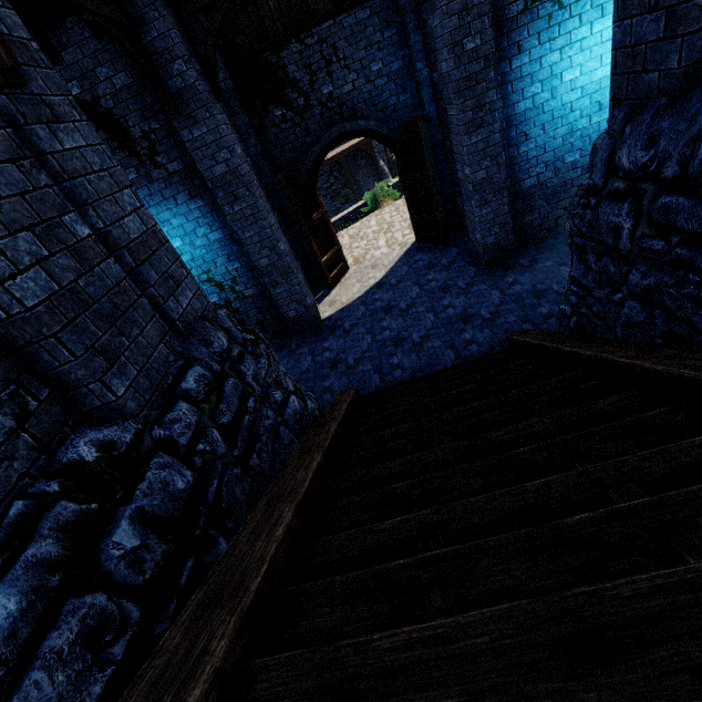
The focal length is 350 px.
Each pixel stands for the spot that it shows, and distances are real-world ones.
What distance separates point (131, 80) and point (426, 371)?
7.75m

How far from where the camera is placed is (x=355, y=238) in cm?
1436

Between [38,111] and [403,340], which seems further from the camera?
[403,340]

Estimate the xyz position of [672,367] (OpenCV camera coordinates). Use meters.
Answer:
(2.18, 0.11, 2.40)

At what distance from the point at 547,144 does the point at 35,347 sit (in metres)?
9.39

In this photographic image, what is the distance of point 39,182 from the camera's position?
238cm

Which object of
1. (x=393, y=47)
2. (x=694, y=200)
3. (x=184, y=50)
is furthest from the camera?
(x=393, y=47)

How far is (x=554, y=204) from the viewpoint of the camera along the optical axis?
8.38 metres

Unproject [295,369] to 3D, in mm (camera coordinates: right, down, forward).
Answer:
(-1315, 426, 8350)

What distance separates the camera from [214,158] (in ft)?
23.5

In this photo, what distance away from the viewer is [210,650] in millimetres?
1367

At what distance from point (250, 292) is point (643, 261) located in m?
8.00

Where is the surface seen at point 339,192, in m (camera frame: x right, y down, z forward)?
(-1.02, -14.07, 31.30)

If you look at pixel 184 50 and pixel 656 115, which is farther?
pixel 184 50

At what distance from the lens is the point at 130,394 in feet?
8.27

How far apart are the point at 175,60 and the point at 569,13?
23.6 feet

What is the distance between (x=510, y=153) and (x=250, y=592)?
9051 millimetres

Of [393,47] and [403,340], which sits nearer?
[403,340]

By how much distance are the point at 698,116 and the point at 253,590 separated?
4059 mm

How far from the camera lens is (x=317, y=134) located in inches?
387

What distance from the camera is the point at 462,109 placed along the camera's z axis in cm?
694

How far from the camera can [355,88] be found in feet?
30.5

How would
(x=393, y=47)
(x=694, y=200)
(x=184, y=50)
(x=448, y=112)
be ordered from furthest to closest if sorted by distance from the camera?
(x=393, y=47)
(x=448, y=112)
(x=184, y=50)
(x=694, y=200)
